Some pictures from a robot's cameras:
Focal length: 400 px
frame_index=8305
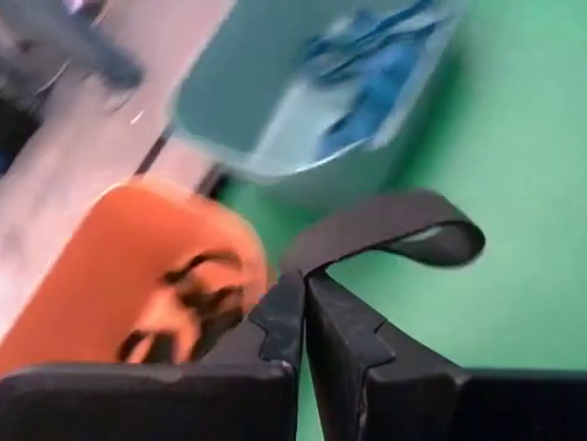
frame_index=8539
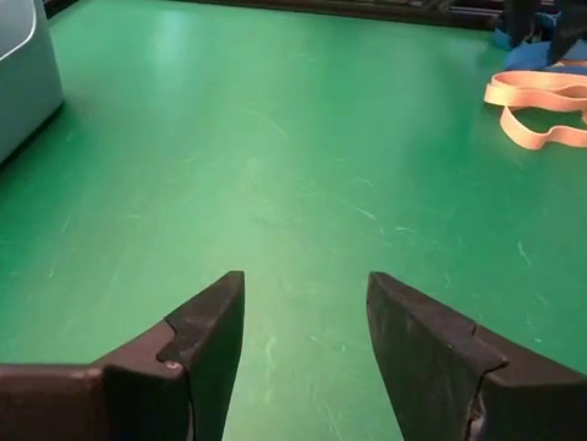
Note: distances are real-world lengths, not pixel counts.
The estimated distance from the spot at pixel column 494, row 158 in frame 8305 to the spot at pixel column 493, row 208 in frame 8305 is 0.046 m.
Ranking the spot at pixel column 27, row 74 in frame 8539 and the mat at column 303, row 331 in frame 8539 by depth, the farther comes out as the spot at pixel column 27, row 74 in frame 8539.
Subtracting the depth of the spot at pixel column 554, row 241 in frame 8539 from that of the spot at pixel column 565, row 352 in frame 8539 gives -0.055 m.
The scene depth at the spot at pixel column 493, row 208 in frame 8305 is 0.323 m.
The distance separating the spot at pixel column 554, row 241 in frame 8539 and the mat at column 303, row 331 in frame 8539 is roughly 0.185 m.
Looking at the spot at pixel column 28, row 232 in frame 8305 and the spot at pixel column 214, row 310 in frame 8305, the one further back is the spot at pixel column 28, row 232 in frame 8305.
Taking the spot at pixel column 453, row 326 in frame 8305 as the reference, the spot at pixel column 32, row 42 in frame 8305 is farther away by 2.444 m.
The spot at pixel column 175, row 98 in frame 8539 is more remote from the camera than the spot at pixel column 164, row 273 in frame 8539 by 0.138 m.
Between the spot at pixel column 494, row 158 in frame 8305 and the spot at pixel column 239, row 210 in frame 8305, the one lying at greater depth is the spot at pixel column 239, row 210 in frame 8305.
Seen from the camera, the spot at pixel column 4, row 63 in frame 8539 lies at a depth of 0.276 m.
